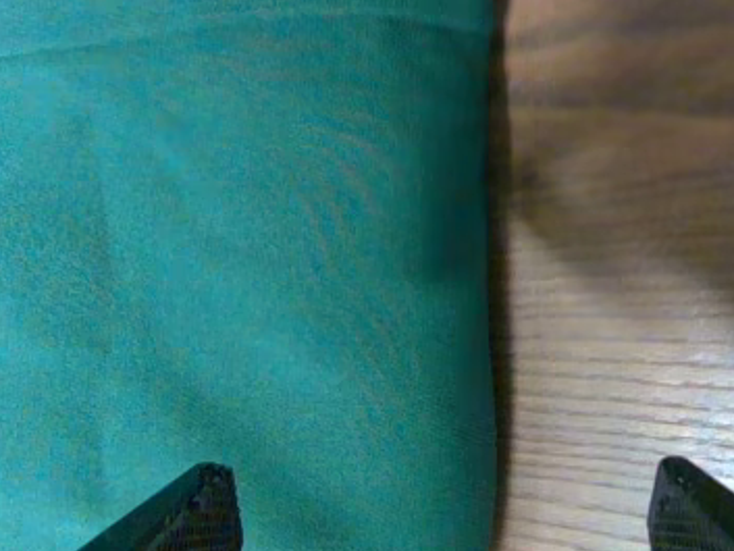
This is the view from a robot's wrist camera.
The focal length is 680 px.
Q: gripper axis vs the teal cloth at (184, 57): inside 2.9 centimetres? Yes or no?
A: No.
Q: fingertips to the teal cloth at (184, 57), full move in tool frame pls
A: Left: 4.7 centimetres / up: 4.9 centimetres / forward: 6.5 centimetres.
